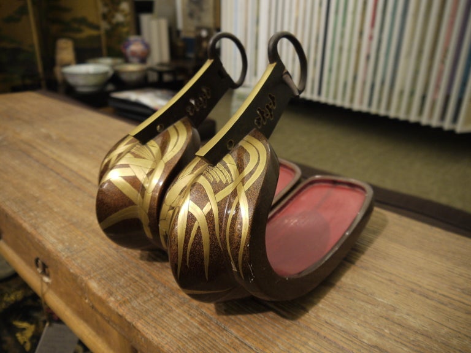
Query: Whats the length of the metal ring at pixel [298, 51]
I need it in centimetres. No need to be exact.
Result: roughly 6 centimeters
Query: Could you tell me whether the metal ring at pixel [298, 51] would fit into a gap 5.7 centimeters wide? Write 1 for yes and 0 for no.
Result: 1
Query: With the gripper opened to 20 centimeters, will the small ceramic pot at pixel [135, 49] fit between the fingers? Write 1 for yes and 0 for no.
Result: 1
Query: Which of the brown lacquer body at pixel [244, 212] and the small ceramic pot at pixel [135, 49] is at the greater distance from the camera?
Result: the small ceramic pot
